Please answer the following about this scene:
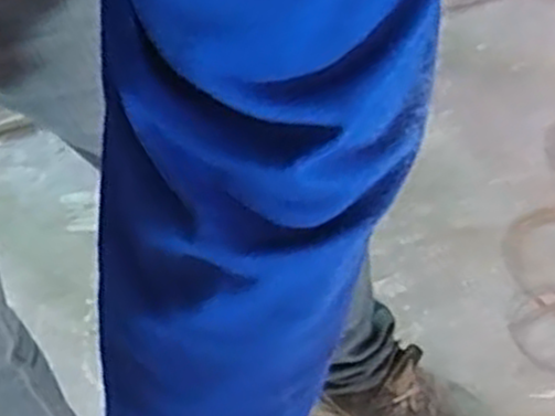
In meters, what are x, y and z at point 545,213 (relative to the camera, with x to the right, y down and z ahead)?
(0.404, 0.013, 1.354)

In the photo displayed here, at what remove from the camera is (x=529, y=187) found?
139.2 centimetres

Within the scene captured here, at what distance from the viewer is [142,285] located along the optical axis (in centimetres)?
30.7

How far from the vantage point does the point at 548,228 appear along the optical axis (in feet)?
4.382

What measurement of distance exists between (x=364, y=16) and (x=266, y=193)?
0.203ft

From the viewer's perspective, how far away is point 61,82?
53.3 cm

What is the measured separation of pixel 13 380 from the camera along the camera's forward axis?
2.285 feet

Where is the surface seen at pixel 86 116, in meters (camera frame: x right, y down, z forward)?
(-0.121, -0.056, 0.550)

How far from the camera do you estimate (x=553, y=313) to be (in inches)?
48.39

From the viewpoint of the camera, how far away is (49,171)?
140.2cm

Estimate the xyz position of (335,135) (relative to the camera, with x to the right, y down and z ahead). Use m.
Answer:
(0.016, -0.019, 0.247)

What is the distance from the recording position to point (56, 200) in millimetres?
1368

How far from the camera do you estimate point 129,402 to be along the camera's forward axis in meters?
0.332
